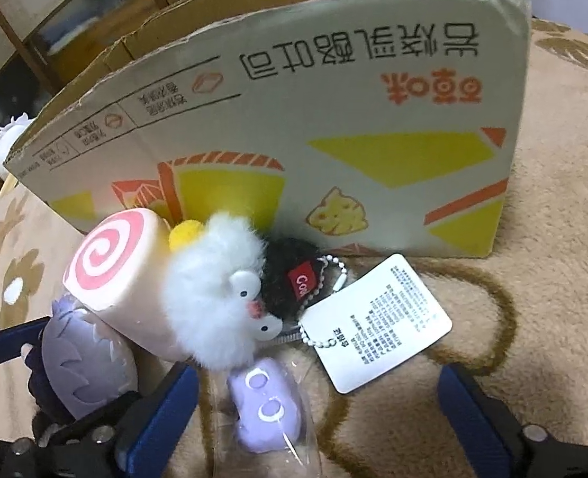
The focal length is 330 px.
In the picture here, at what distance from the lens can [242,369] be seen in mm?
125

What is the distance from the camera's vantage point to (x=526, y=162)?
0.462 feet

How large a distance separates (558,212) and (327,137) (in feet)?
0.398

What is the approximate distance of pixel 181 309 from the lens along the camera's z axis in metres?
0.113

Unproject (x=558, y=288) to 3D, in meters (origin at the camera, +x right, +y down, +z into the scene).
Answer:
(0.110, 0.018, 0.103)

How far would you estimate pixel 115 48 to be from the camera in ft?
0.657

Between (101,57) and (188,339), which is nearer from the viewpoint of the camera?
(188,339)

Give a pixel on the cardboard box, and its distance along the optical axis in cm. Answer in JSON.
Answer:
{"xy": [320, 100], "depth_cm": 8.0}

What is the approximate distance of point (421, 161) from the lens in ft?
0.295

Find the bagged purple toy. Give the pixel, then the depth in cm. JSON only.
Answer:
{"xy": [268, 412], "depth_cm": 10.9}

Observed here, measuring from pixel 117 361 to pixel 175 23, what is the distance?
0.730 ft

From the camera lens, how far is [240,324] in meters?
0.115

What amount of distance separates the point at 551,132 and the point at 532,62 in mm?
104

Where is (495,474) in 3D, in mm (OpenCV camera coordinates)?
(50, 57, 54)

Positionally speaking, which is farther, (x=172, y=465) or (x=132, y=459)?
(x=172, y=465)

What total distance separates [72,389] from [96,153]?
0.335 feet

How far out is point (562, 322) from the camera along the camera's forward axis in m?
0.095

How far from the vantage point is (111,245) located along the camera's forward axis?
124 mm
